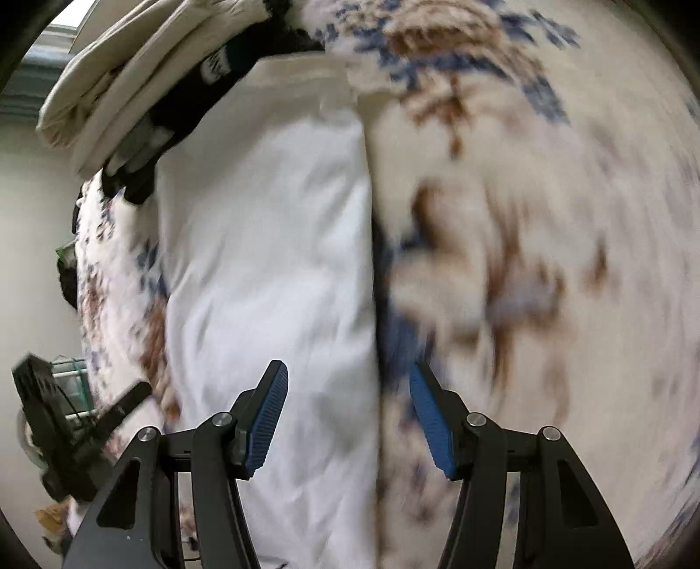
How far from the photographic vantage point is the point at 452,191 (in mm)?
135

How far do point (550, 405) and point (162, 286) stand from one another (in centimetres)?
35.6

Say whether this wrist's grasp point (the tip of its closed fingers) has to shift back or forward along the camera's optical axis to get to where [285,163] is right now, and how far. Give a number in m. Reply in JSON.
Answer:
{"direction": "forward", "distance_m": 0.046}

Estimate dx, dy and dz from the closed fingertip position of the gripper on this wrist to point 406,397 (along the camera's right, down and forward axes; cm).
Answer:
(2.9, 2.4, 1.7)

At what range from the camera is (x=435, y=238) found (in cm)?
14.1

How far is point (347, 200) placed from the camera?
160 mm

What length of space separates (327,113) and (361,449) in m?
0.23

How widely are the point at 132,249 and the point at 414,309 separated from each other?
379 millimetres

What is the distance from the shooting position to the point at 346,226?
15.9 centimetres

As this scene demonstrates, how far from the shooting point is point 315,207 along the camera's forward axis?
0.17 meters

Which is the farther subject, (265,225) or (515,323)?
(265,225)

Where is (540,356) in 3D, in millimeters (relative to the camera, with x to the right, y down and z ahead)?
(97, 34, 114)

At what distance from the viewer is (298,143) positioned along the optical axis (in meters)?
0.17

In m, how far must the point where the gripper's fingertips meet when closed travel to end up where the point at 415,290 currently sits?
0.05

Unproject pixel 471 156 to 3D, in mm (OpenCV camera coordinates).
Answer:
(66, -77, 127)

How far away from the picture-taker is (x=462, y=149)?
130 millimetres

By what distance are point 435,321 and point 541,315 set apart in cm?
5.9

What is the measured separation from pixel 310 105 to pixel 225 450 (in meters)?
0.22

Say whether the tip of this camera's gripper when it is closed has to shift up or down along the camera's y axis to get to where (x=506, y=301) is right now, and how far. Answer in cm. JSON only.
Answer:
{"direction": "up", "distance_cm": 3.2}

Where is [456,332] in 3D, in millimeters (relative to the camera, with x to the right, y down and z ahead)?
(54, 21, 134)

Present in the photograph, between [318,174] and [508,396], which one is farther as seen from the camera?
[318,174]

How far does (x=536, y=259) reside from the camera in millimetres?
115

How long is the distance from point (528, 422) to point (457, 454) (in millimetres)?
89

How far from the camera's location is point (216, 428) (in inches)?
2.66
